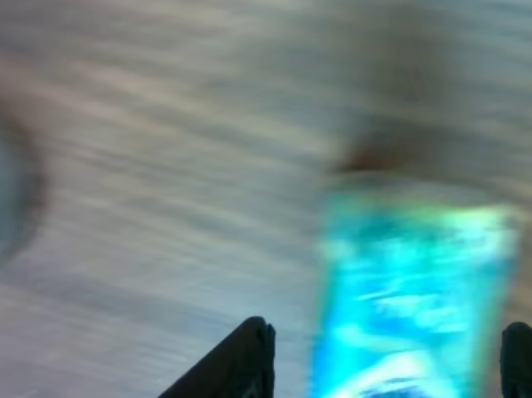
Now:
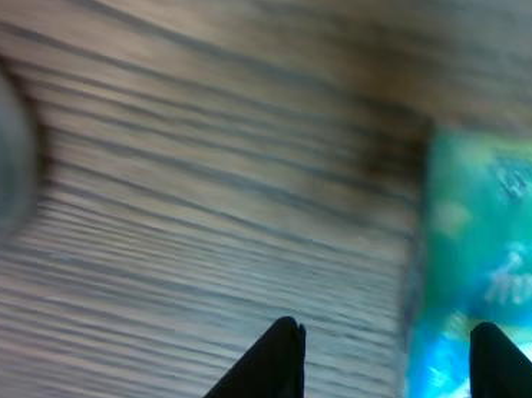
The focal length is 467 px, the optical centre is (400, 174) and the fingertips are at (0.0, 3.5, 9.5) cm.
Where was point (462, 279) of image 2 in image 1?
[357, 299]
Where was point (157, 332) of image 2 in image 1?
[126, 333]
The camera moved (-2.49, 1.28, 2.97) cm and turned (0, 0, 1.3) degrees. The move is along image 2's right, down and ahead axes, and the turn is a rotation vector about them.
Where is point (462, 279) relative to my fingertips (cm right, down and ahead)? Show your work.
In image 1: (357, 299)
Lens distortion: small
Without the rotation = (357, 299) rotated by (0, 0, -1.3) degrees = (360, 300)
Disparity in x = 360 - 462 = -102 px
Pixels from centre = 360 - 400 = -40 px
Depth = (focal length · move right - pixels from centre · move ahead) / disparity = (467 · (-2.49) - (-40) · 2.97) / (-102) = (-1162.83 - (-118.8)) / (-102) = -1044.03 / (-102) = 10.2 cm
Right of the camera = (x - centre x) · depth / focal length = (462 - 400) · 10.2 / 467 = 1.4 cm
Down from the camera = (y - centre y) · depth / focal length = (279 - 174) · 10.2 / 467 = 2.3 cm
From the fingertips = (right, down, depth) - fingertips = (1.4, 2.3, 10.2) - (0.0, 3.5, 9.5) = (1.4, -1.2, 0.7) cm
Would the fingertips close on that exact spot? maybe
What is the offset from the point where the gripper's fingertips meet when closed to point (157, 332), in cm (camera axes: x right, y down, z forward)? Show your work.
In image 1: (126, 333)
Lens distortion: small
Without the rotation = (126, 333) rotated by (0, 0, -1.3) degrees = (130, 339)
Disparity in x = 130 - 157 = -27 px
Pixels from centre = 130 - 400 = -270 px
Depth = (focal length · move right - pixels from centre · move ahead) / disparity = (467 · (-2.49) - (-270) · 2.97) / (-27) = (-1162.83 - (-801.9)) / (-27) = -360.93 / (-27) = 13.4 cm
Right of the camera = (x - centre x) · depth / focal length = (157 - 400) · 13.4 / 467 = -7.0 cm
Down from the camera = (y - centre y) · depth / focal length = (332 - 174) · 13.4 / 467 = 4.5 cm
From the fingertips = (right, down, depth) - fingertips = (-7.0, 4.5, 13.4) - (0.0, 3.5, 9.5) = (-7.0, 1.0, 3.9) cm
Would the fingertips close on that exact spot? no
